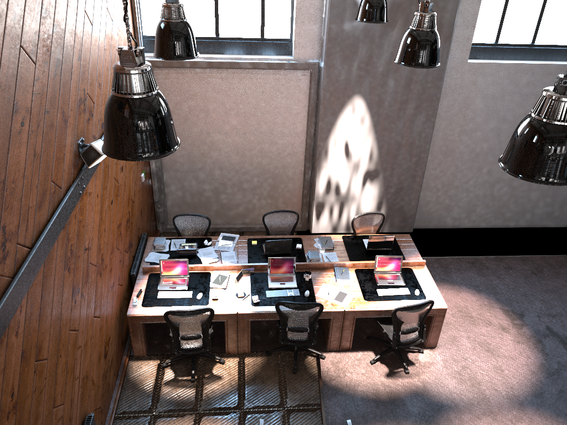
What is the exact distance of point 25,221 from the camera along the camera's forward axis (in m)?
3.51

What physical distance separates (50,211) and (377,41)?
5.26 metres

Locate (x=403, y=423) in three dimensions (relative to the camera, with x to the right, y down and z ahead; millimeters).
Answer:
(1410, 2473, 5748)

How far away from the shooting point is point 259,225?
359 inches

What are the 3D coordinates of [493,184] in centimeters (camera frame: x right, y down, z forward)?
(388, -53, 906)

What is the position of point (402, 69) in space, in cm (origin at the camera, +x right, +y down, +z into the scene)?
(182, -218, 748)

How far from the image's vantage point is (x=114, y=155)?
2736mm

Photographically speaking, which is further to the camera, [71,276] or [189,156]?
[189,156]

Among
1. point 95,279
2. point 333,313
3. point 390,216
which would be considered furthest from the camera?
point 390,216

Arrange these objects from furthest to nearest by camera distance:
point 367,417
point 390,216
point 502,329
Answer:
1. point 390,216
2. point 502,329
3. point 367,417

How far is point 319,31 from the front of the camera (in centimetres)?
742

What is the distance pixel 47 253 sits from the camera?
3781 millimetres

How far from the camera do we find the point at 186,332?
624cm

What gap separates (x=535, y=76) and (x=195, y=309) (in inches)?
259

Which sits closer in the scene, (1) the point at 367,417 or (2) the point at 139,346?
(1) the point at 367,417

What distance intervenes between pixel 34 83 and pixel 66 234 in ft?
4.38

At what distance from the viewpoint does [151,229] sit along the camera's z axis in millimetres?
8425

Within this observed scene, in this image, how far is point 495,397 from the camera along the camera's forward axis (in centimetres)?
612

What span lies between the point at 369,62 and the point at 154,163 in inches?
151

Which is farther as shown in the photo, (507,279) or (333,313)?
(507,279)

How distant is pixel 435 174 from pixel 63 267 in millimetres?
6645

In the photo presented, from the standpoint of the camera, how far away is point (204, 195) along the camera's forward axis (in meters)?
8.73

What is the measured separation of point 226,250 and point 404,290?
2625 mm
